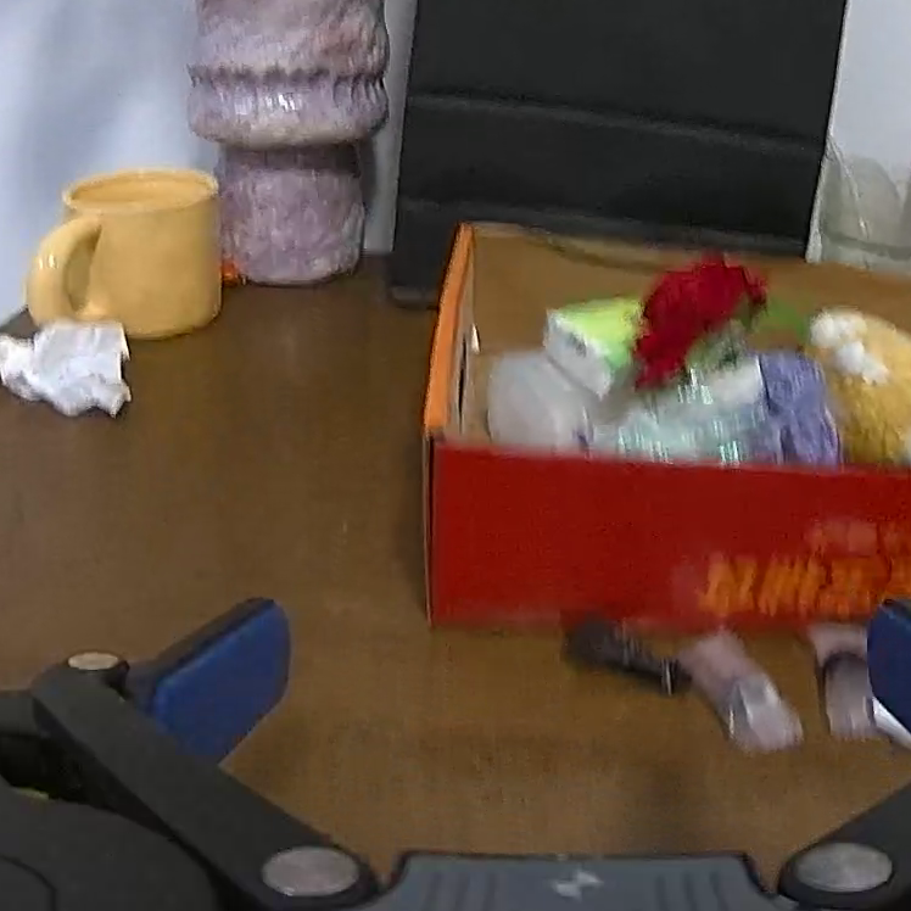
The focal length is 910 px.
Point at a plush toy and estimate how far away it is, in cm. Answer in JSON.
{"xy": [905, 404], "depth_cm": 40.0}
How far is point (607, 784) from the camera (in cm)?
23.9
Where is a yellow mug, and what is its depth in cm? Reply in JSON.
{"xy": [134, 250], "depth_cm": 45.2}
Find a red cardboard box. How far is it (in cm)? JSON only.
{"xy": [534, 536], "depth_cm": 27.7}
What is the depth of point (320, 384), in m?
0.450
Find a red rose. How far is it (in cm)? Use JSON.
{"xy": [696, 300], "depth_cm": 31.8}
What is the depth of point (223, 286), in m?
0.562
